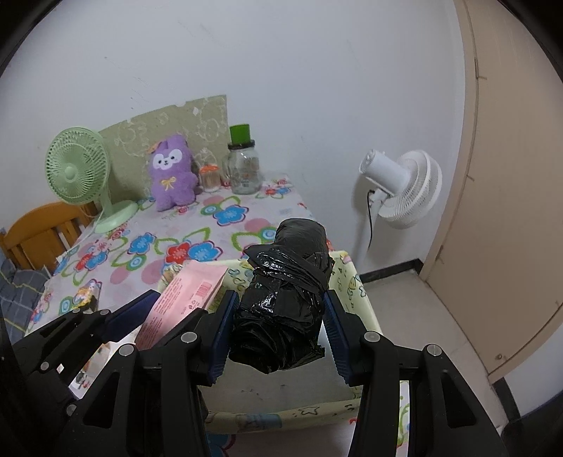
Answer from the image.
Q1. Check whether the width of the black plastic bag roll seen at (278, 316) is under 30 millimetres.
A1. No.

Q2. camera to the black plastic bag roll seen at (278, 316) distance pls
(in millimeters) A rough figure will do.
A2. 94

